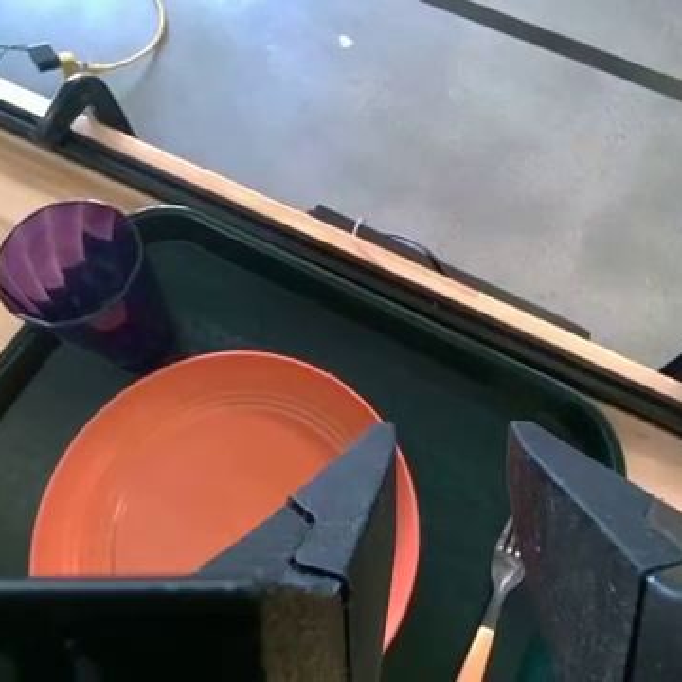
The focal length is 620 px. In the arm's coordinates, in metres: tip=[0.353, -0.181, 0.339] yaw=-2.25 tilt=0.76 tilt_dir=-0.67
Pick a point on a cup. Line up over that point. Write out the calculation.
Cup: at (74, 281)
Spot straight below the gripper: (419, 563)
Offset right in the picture ≈ -0.238 m
Offset up in the picture ≈ 0.180 m
Picture right, in the arm's axes = (cos(yaw), sin(yaw)) = (cos(-2.25), sin(-2.25)) = (-0.628, -0.778)
Picture up, in the arm's axes = (-sin(yaw), cos(yaw)) = (0.778, -0.628)
Move = offset right × picture right + offset up × picture up = -0.238 × (-0.628, -0.778) + 0.180 × (0.778, -0.628) = (0.290, 0.072) m
Goal = tip + move = (0.353, -0.181) + (0.290, 0.072) = (0.643, -0.109) m
Length of the move = √(0.290² + 0.072²) = 0.299 m
Lined up before the move (within 0.02 m)? 0.299 ≥ 0.02, so no
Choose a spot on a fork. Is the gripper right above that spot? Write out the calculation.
Fork: at (504, 565)
Spot straight below the gripper: (419, 563)
Offset right in the picture ≈ 0.060 m
Offset up in the picture ≈ -0.001 m
Picture right, in the arm's axes = (cos(yaw), sin(yaw)) = (cos(-2.25), sin(-2.25)) = (-0.628, -0.778)
Picture up, in the arm's axes = (-sin(yaw), cos(yaw)) = (0.778, -0.628)
Move = offset right × picture right + offset up × picture up = 0.060 × (-0.628, -0.778) + (-0.001) × (0.778, -0.628) = (-0.038, -0.046) m
Goal = tip + move = (0.353, -0.181) + (-0.038, -0.046) = (0.315, -0.227) m
Length of the move = √((-0.038)² + (-0.046)²) = 0.060 m
Lined up (within 0.02 m)? 0.060 ≥ 0.02, so no
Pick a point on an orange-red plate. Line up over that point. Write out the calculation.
Orange-red plate: at (209, 442)
Spot straight below the gripper: (419, 563)
Offset right in the picture ≈ -0.152 m
Offset up in the picture ≈ 0.083 m
Picture right, in the arm's axes = (cos(yaw), sin(yaw)) = (cos(-2.25), sin(-2.25)) = (-0.628, -0.778)
Picture up, in the arm's axes = (-sin(yaw), cos(yaw)) = (0.778, -0.628)
Move = offset right × picture right + offset up × picture up = -0.152 × (-0.628, -0.778) + 0.083 × (0.778, -0.628) = (0.160, 0.066) m
Goal = tip + move = (0.353, -0.181) + (0.160, 0.066) = (0.513, -0.115) m
Length of the move = √(0.160² + 0.066²) = 0.173 m
Lined up before the move (within 0.02 m)? 0.173 ≥ 0.02, so no
